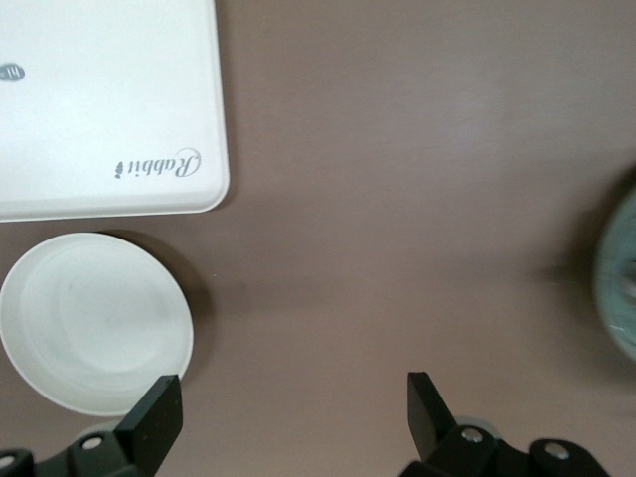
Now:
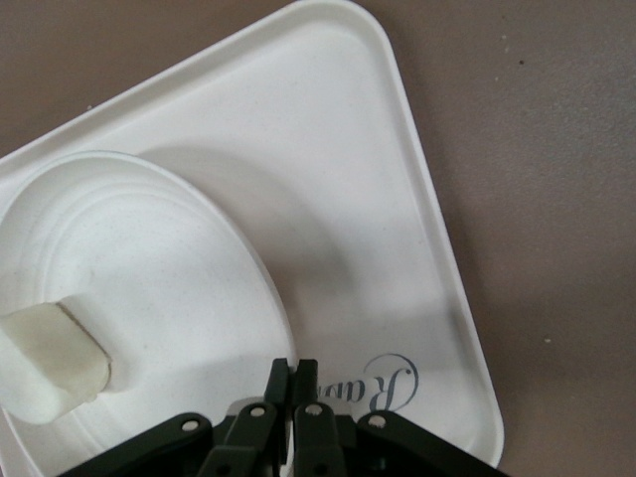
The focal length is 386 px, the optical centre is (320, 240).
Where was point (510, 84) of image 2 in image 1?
[261, 36]
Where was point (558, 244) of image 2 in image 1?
[267, 110]
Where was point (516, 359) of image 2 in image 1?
[243, 157]
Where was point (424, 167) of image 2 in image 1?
[219, 61]
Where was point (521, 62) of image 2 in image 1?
[267, 28]
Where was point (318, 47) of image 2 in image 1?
out of view
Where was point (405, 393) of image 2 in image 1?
[193, 165]
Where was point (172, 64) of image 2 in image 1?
out of view
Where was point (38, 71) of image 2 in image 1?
out of view
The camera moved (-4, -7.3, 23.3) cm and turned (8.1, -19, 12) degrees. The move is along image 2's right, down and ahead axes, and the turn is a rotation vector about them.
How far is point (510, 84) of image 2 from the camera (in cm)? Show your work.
Match in image 1: (261, 36)
Lens distortion: small
With the camera's turn undone = (261, 36) rotated by (-8.1, 19, -12) degrees = (356, 105)
Parallax in x = 356 - 510 = -154 px
Pixels from centre = 356 - 320 = 36 px
Depth = (focal length · move right - pixels from centre · move ahead) / parallax = (386 · (-4) - 36 · 23.3) / (-154) = (-1544 - 838.8) / (-154) = -2382.8 / (-154) = 15.5 cm
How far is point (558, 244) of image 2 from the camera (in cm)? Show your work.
Match in image 1: (267, 110)
Lens distortion: small
With the camera's turn undone = (267, 110) rotated by (-8.1, 19, -12) degrees = (376, 168)
Parallax in x = 376 - 558 = -182 px
Pixels from centre = 376 - 320 = 56 px
Depth = (focal length · move right - pixels from centre · move ahead) / parallax = (386 · (-4) - 56 · 23.3) / (-182) = (-1544 - 1304.8) / (-182) = -2848.8 / (-182) = 15.7 cm
